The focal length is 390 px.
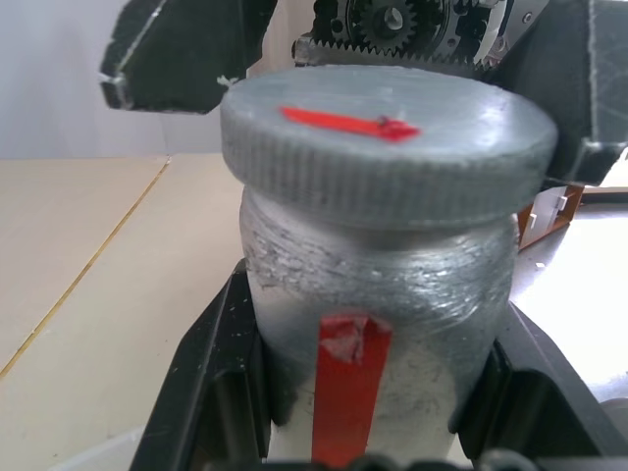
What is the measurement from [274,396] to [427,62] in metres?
0.096

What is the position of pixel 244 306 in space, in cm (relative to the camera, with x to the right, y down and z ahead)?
(-1.3, 1.2, 6.9)

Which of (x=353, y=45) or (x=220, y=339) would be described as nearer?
(x=220, y=339)

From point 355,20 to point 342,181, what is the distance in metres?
0.078

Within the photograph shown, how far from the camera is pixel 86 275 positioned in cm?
37.2

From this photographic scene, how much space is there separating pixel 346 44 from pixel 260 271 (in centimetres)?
8.1

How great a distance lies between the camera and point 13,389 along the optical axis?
26.4 centimetres

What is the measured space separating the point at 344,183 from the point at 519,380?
0.138 feet

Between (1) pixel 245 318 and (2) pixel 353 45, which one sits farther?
(2) pixel 353 45

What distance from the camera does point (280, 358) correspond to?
0.063m

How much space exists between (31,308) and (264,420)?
361 mm

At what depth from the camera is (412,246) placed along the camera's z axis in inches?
2.04

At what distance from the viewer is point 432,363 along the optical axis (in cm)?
5.8

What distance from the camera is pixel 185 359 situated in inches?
2.39

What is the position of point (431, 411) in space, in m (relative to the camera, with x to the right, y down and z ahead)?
(0.019, 0.029, 0.063)

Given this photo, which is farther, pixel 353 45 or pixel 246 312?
pixel 353 45

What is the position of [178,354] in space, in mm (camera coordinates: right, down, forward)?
(-22, 19, 62)

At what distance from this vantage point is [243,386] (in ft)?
0.198

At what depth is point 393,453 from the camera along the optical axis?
0.220 feet

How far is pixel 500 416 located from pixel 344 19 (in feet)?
0.341

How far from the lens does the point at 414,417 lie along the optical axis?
0.206ft
